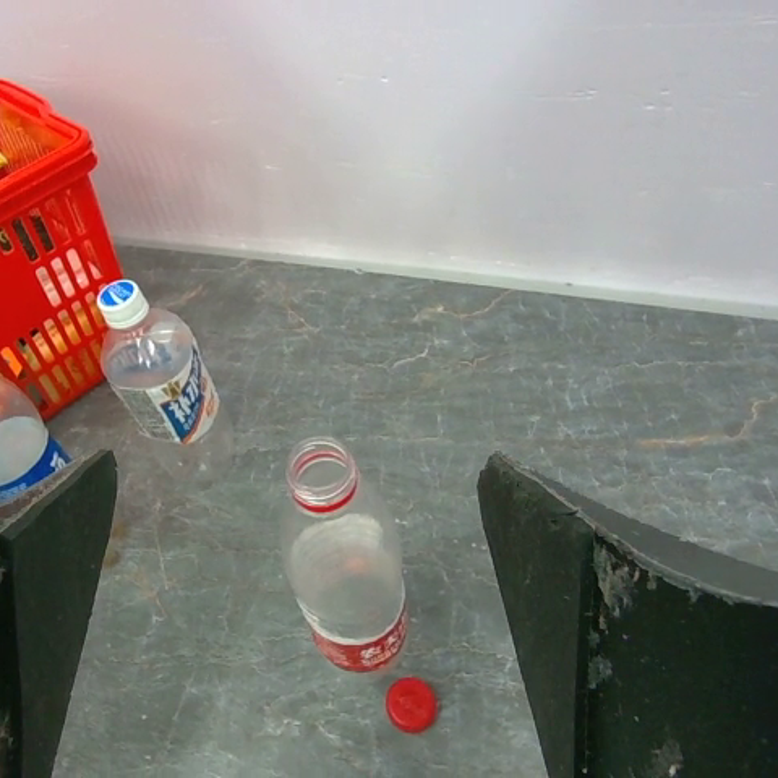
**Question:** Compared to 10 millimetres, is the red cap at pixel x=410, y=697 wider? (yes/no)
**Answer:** yes

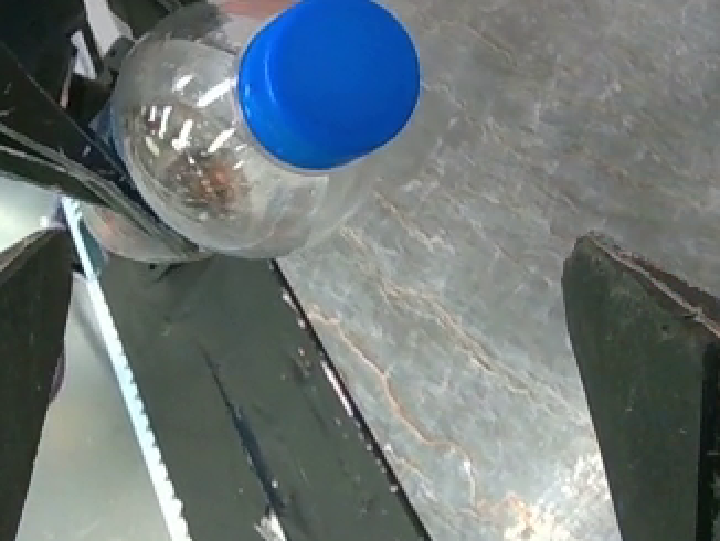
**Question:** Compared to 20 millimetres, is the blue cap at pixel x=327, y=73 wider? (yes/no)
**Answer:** yes

